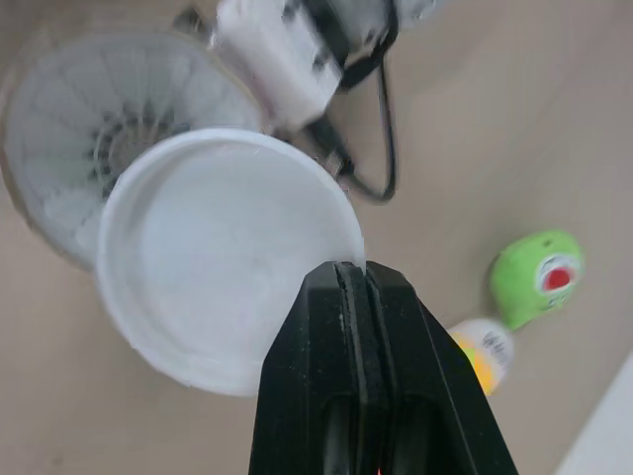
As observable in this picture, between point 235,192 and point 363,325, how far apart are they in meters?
0.053

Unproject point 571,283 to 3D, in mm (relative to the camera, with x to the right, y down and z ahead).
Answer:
(245, 44, 368)

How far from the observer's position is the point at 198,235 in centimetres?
10.6

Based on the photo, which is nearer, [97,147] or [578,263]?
[97,147]

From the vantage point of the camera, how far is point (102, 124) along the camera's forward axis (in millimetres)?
109

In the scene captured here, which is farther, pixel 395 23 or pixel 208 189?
pixel 395 23

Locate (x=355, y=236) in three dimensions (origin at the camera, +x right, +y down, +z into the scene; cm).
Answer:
(1.0, 0.0, 9.8)

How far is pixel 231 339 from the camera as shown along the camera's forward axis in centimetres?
11.1

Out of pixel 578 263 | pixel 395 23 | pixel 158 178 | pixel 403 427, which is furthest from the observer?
pixel 578 263

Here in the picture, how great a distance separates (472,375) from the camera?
62 mm

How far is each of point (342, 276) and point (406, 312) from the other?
0.016 meters

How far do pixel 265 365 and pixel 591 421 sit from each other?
63.3 cm

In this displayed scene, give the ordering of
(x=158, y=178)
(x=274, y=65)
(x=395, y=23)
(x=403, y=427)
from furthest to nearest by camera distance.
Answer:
1. (x=395, y=23)
2. (x=274, y=65)
3. (x=158, y=178)
4. (x=403, y=427)

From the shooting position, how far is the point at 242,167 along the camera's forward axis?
0.324ft

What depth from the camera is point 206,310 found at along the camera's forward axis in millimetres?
110

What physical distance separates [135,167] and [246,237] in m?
0.033

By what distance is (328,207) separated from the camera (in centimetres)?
9.9

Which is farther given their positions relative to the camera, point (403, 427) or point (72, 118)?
point (72, 118)

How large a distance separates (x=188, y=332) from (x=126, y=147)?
57mm

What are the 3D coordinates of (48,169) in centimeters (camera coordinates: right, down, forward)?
(-7.3, -1.9, 10.5)

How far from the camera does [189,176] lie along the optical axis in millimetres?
99

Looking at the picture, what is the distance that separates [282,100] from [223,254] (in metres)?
0.061

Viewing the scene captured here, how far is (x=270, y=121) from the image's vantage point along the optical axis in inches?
5.44
